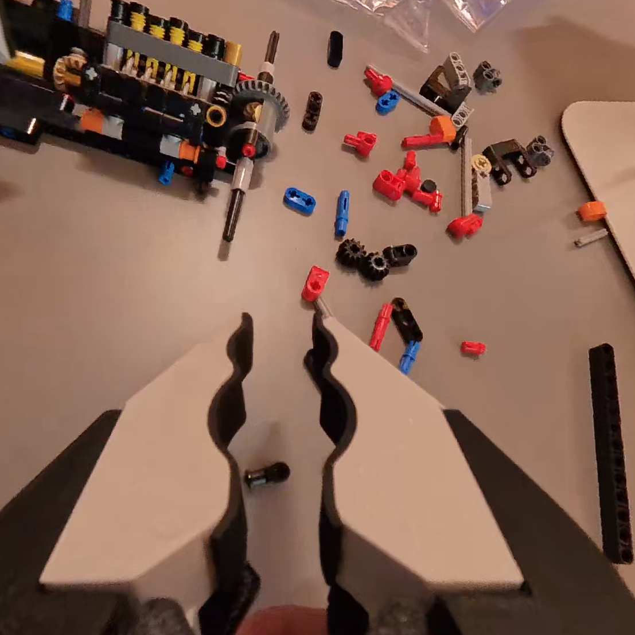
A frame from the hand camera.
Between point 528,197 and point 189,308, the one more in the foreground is point 189,308.
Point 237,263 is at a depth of eight inches.
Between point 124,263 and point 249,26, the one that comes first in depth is point 124,263.
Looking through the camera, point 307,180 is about nine inches away.
